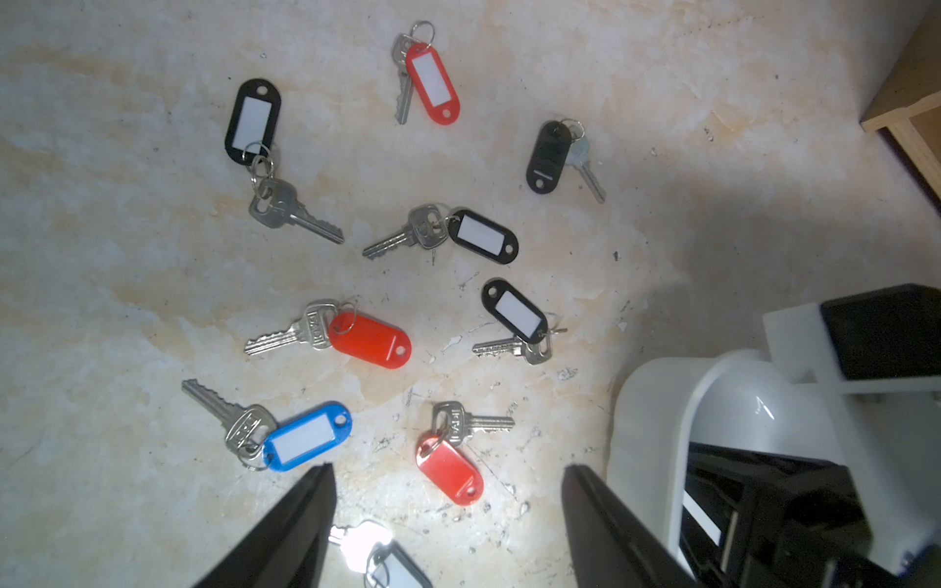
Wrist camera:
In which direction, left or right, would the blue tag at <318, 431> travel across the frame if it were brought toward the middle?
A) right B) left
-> A
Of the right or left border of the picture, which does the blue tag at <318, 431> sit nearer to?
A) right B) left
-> B
